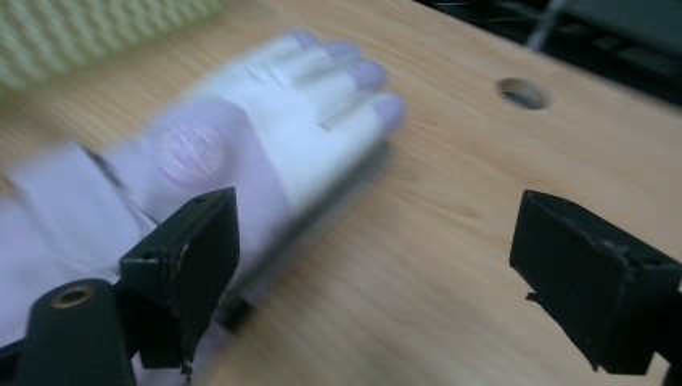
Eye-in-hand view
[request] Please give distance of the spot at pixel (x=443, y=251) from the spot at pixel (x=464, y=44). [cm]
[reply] Estimated: 26.8cm.
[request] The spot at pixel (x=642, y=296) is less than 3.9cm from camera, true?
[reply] No
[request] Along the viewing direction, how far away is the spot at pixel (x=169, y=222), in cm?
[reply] I'd say 7.5cm.
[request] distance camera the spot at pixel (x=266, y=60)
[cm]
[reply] It's roughly 20.0cm from the lens.
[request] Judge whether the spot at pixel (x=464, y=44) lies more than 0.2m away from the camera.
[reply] Yes
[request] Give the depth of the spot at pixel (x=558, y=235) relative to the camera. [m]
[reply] It's 0.075m away.
